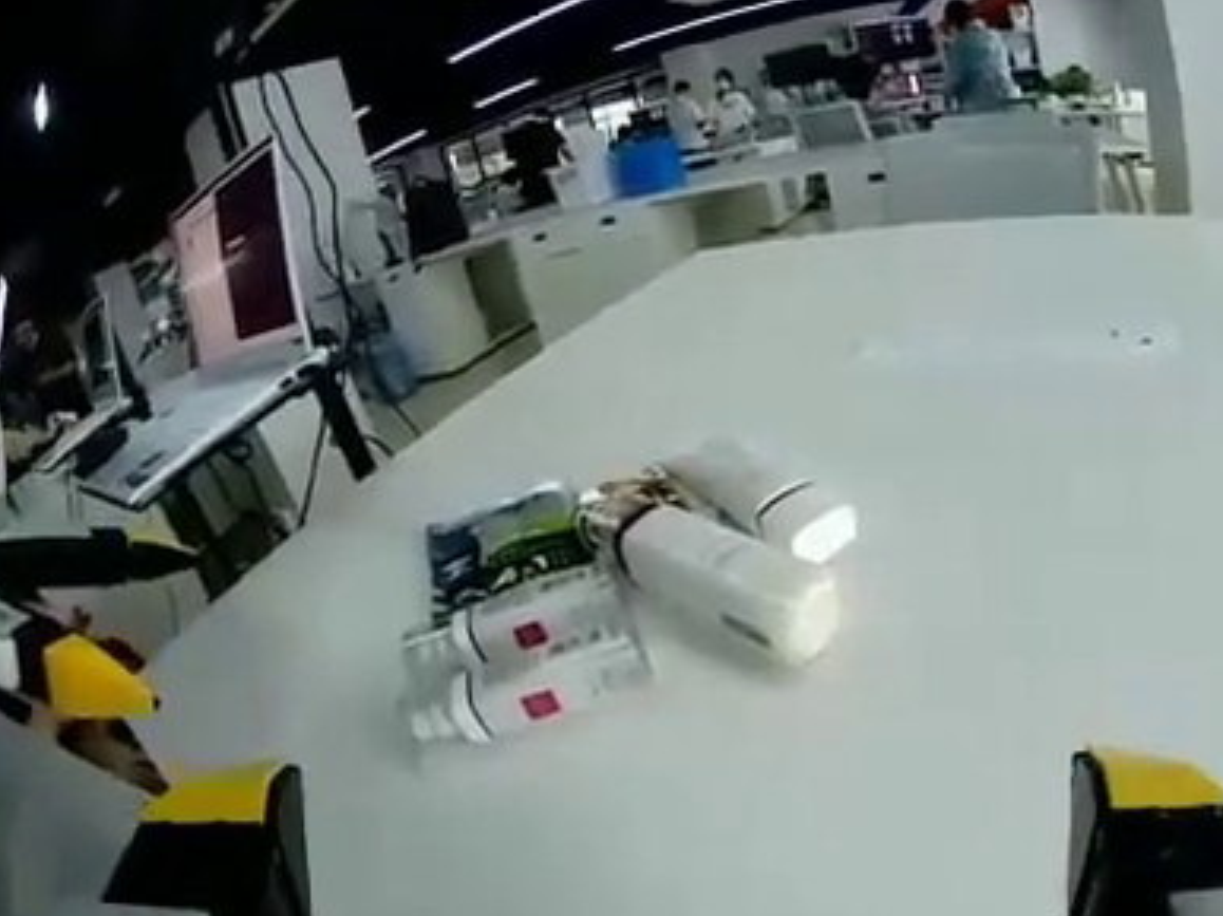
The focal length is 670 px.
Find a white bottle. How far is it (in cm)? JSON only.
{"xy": [730, 581], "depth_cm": 29.1}
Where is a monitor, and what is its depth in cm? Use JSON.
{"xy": [236, 264], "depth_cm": 60.6}
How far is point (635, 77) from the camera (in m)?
5.02
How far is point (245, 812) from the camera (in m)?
0.07
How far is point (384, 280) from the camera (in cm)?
351.7
